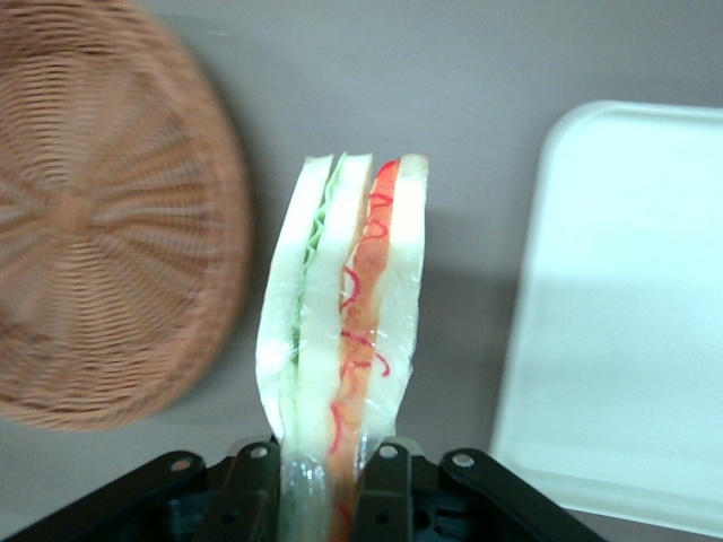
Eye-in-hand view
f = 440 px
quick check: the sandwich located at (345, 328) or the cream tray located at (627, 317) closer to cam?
the sandwich

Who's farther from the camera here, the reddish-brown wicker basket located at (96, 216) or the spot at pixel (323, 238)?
the reddish-brown wicker basket located at (96, 216)

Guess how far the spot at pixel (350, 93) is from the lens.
~28 centimetres

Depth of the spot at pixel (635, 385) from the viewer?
~29 centimetres

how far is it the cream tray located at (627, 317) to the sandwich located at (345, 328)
~23 centimetres

